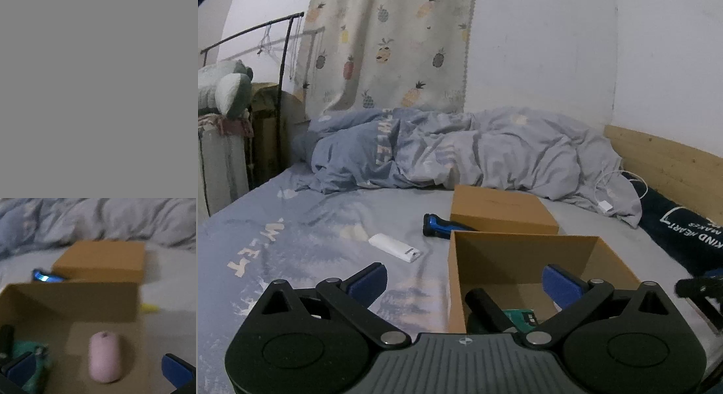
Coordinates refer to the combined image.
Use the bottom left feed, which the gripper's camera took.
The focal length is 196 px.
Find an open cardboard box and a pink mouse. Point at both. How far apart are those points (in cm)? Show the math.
Open cardboard box: at (75, 292), depth: about 39.9 cm
Pink mouse: at (104, 357), depth: about 33.7 cm
Offset in the image plane: about 13.2 cm
Depth offset = 39.9 - 33.7 = 6.2 cm
Straight-line distance = sqrt(offset in the image plane^2 + depth offset^2) = sqrt(13.2^2 + 6.2^2) = 14.6 cm
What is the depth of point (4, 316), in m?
0.384
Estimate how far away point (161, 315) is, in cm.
46.0
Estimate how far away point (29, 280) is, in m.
0.638
